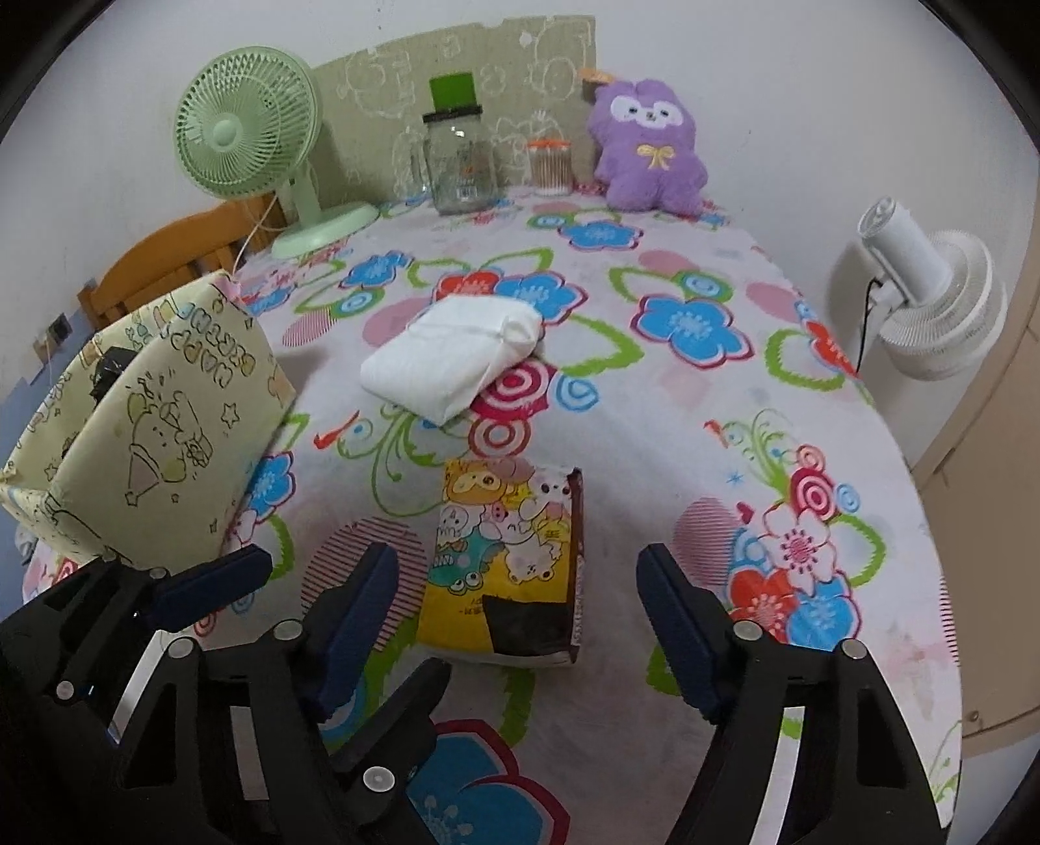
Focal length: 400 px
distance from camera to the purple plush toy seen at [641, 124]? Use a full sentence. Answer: The estimated depth of the purple plush toy seen at [641, 124] from the camera is 33.9 centimeters.
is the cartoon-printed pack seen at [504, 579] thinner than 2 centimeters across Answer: no
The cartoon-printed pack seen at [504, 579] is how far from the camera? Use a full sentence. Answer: The z-distance from the camera to the cartoon-printed pack seen at [504, 579] is 11.9 centimeters.
